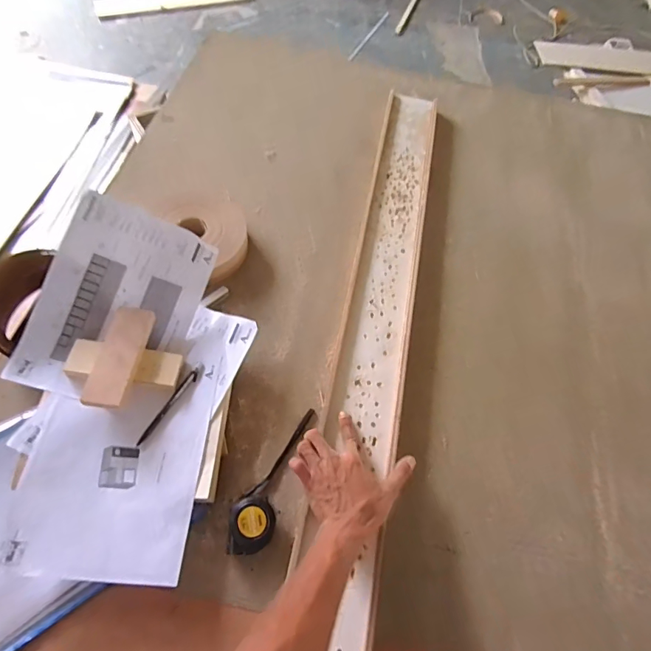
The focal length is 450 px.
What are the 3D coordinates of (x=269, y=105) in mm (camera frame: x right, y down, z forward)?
(-136, -535, 1093)

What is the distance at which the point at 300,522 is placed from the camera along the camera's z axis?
1.889 ft

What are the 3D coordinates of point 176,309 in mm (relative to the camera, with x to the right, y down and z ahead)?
(-227, -24, 686)

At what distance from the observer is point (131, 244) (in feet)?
2.218

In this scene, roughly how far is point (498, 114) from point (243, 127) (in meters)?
0.611

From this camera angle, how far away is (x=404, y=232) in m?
0.850

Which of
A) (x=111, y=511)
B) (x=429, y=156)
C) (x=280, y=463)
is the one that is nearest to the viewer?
(x=111, y=511)

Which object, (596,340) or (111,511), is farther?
(596,340)

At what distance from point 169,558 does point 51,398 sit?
0.270 meters

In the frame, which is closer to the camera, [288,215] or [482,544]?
[482,544]

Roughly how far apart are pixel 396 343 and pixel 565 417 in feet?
0.918

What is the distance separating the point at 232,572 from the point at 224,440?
0.165 m

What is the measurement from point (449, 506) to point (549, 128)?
94.2cm

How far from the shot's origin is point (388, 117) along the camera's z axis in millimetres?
1033

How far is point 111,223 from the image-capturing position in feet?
2.186

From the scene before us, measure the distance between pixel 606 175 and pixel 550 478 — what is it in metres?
0.752

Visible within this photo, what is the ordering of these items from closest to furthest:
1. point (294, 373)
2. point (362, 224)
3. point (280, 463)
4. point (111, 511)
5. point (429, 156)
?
point (111, 511), point (280, 463), point (294, 373), point (362, 224), point (429, 156)

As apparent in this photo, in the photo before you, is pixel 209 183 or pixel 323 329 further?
pixel 209 183

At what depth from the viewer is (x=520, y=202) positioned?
0.937 metres

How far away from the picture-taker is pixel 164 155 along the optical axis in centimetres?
94.1

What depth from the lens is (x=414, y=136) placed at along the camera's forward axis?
1001 mm

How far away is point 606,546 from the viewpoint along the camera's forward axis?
60.4 cm

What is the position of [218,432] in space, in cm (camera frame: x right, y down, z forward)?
(-14.6, 14.7, 61.6)
